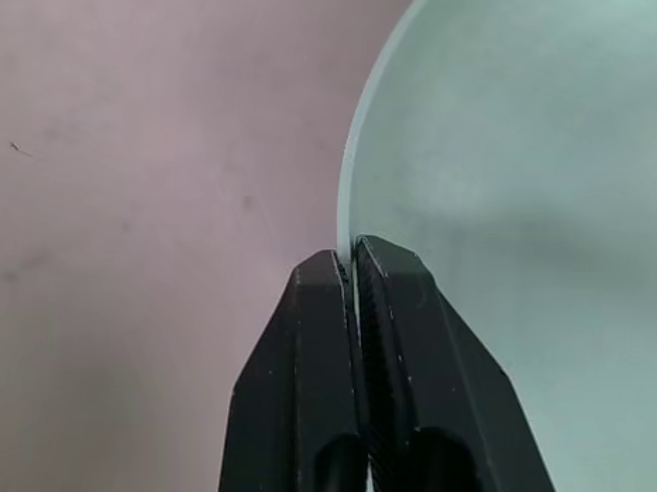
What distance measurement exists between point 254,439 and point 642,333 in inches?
3.52

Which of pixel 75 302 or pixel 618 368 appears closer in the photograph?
pixel 618 368

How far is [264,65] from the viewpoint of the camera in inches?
5.99

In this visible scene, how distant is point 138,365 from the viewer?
147 millimetres

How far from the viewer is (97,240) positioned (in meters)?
0.15

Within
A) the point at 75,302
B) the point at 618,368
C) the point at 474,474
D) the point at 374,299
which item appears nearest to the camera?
the point at 474,474

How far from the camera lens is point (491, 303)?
0.12m

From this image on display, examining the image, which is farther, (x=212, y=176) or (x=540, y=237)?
(x=212, y=176)

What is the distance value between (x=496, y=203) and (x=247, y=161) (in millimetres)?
68

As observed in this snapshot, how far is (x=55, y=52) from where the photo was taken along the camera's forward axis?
0.510ft

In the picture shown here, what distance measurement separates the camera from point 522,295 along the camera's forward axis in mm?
116

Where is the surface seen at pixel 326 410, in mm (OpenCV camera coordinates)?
(0, 18, 62)

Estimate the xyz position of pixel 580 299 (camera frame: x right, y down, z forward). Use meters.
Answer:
(0.051, 0.011, 0.116)

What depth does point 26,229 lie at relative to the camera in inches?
5.98

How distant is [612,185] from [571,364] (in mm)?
38

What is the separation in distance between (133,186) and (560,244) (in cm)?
10.9

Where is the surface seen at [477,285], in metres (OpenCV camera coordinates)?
(0.030, 0.008, 0.115)

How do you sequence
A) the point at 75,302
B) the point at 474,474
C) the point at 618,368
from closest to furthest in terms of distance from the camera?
the point at 474,474
the point at 618,368
the point at 75,302

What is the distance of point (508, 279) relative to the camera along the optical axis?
11.6 cm

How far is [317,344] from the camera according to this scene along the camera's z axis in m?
0.07

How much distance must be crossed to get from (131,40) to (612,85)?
0.12 metres

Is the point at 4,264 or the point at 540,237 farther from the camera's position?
the point at 4,264
